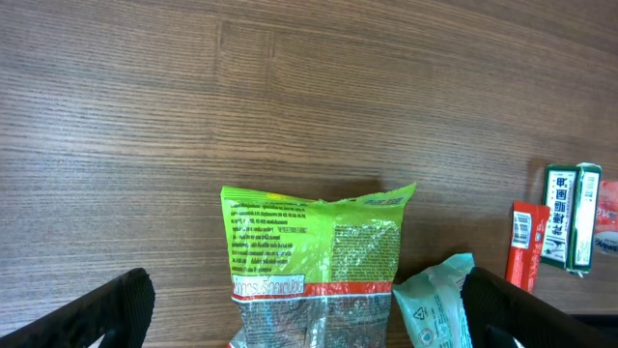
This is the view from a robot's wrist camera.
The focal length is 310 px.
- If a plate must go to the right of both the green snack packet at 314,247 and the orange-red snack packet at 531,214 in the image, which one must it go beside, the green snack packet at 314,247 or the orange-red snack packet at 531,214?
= the orange-red snack packet
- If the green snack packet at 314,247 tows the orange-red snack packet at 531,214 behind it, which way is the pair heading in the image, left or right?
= left
